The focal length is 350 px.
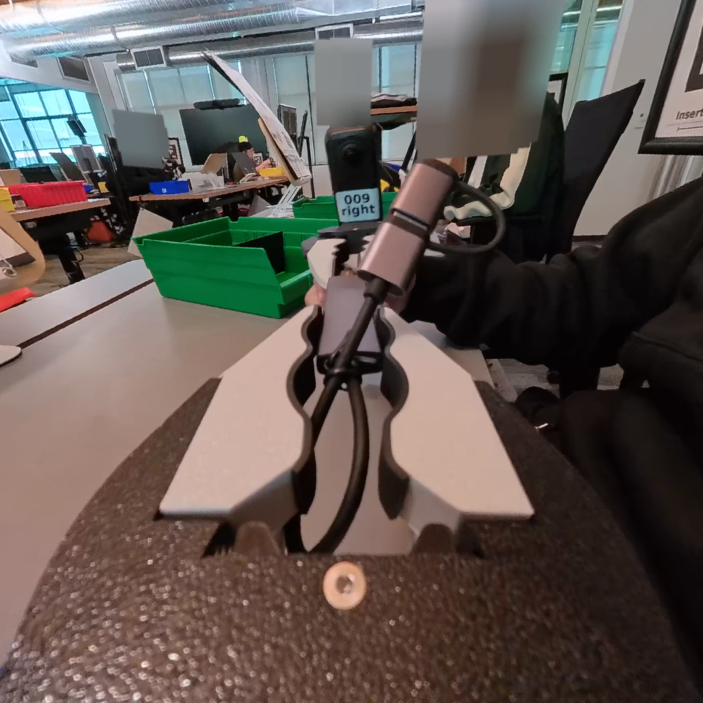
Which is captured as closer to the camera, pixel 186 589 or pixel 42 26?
pixel 186 589

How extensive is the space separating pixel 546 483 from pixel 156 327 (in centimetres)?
53.1

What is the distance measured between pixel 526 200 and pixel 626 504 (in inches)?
38.55

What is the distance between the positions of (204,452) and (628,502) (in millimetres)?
274

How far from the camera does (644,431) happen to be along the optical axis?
0.824ft

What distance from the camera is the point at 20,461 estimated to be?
0.274 metres

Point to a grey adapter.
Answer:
(345, 318)

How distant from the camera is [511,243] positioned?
3.494 feet

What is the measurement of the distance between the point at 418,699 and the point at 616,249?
0.436 m

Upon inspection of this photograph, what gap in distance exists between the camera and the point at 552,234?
1128mm

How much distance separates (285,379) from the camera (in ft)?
0.312

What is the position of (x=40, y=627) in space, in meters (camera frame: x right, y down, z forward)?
(-0.044, 0.039, 0.049)

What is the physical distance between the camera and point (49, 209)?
1.670m

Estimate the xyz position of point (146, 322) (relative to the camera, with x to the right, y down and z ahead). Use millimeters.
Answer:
(-302, -42, 507)

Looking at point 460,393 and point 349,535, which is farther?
point 349,535

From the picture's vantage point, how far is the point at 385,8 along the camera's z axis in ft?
15.667

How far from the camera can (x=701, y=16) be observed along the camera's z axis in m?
0.490

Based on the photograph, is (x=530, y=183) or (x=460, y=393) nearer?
(x=460, y=393)
